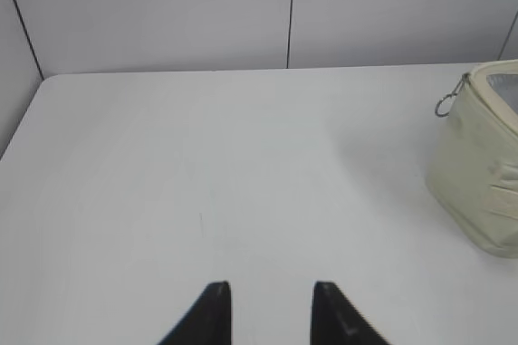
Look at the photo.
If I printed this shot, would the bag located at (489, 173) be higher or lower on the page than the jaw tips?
higher
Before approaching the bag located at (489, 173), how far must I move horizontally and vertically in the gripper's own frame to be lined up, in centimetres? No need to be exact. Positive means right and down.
20, 6
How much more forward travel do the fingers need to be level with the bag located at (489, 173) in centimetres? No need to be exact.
29
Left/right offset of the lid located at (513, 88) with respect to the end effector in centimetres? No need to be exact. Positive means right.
23
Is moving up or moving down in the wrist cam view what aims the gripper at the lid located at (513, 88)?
up
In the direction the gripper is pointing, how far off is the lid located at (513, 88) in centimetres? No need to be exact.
33
